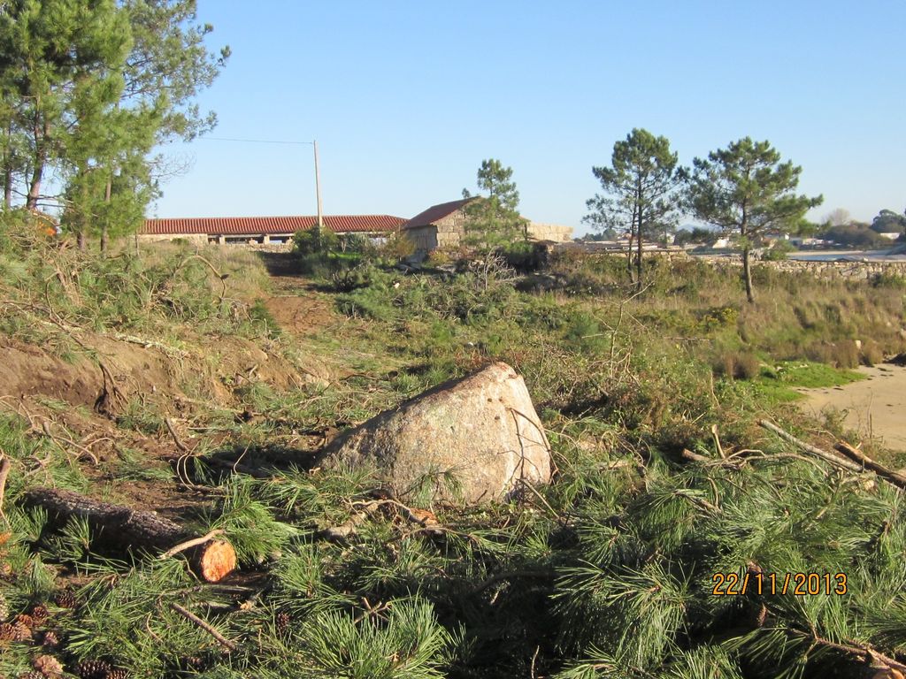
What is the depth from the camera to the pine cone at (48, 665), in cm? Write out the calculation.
Edge pixels: (33, 666), (62, 666)
Physical size across the view ≈ 12.6 cm
Size in the image = 62 − 33 = 29 px
Focal length ≈ 810 px
Depth = focal length × physical size ÷ size in the image = 810 × 12.6 ÷ 29 = 351.9 cm
